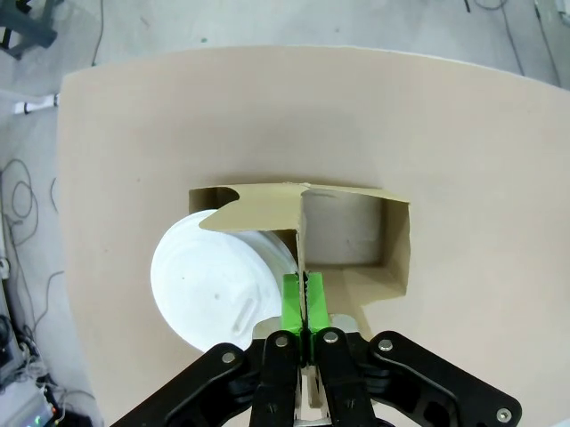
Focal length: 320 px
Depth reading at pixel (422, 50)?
approximately 108.5 centimetres
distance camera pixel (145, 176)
approximately 33.9 centimetres
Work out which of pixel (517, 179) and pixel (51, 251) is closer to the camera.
pixel (517, 179)
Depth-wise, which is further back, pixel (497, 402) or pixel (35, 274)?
pixel (35, 274)
